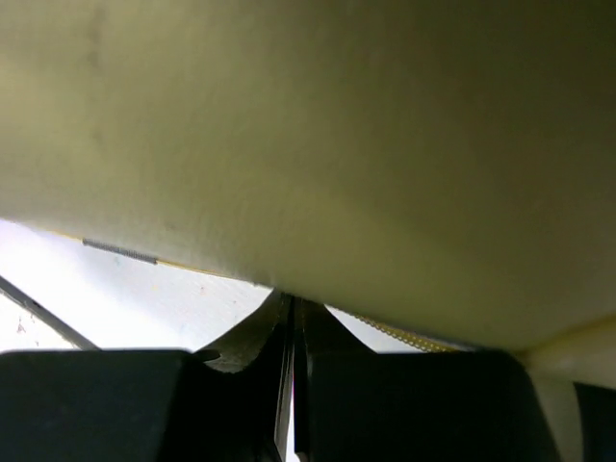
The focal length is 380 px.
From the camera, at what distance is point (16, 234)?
28.9 centimetres

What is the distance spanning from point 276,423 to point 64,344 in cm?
29.8

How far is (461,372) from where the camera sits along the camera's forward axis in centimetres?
3.2

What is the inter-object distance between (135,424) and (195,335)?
252mm

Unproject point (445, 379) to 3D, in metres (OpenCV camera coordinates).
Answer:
(0.011, 0.012, 0.032)

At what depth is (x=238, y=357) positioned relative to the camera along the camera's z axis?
0.073 m

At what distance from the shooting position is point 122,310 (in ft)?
0.911

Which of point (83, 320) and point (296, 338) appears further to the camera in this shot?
point (83, 320)

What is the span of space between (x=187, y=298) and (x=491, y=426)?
0.255 m

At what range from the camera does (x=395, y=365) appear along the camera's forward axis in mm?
33

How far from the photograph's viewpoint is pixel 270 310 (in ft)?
0.343

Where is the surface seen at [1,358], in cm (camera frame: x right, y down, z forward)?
(-2.8, 1.1, 3.4)

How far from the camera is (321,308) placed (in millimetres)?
106

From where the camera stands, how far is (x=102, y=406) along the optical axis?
0.031 metres

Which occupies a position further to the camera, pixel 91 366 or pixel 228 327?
pixel 228 327

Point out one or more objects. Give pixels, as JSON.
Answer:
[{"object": "luggage", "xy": [308, 144]}]

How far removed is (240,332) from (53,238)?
26.0 cm

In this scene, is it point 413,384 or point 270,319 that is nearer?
point 413,384
